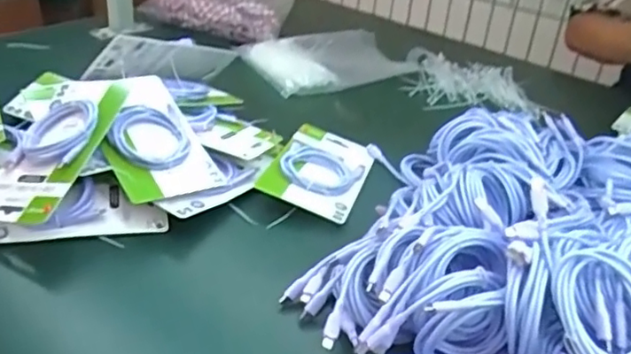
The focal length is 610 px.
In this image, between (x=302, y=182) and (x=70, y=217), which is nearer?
(x=70, y=217)

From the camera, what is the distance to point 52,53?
0.97m

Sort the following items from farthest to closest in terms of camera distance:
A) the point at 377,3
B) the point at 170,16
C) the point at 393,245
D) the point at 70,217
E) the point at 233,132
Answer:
the point at 377,3, the point at 170,16, the point at 233,132, the point at 70,217, the point at 393,245

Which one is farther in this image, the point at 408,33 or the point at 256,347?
the point at 408,33

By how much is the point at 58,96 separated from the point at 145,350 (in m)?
0.28

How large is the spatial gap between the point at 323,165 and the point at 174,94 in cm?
19.1

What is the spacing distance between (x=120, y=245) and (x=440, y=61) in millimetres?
641

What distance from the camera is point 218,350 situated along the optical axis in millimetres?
651

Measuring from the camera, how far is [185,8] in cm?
104.6

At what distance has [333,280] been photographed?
0.51m

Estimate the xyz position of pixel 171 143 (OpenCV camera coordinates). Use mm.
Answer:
(-151, -35, 645)

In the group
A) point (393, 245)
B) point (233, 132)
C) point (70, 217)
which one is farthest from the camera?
point (233, 132)

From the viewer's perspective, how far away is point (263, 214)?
2.076 ft

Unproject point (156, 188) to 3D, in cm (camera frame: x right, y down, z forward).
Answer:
(-15.4, 1.1, 59.6)

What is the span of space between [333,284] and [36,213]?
0.27 meters

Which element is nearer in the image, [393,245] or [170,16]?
[393,245]

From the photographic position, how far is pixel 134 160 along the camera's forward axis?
23.52 inches

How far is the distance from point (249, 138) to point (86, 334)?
267 millimetres

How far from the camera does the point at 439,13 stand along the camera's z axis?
169.8 centimetres

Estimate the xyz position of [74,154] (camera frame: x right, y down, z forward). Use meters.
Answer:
(-0.219, -0.021, 0.561)

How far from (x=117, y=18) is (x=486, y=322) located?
2.811 ft

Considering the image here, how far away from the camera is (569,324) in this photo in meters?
0.41

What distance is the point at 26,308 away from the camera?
1.901ft
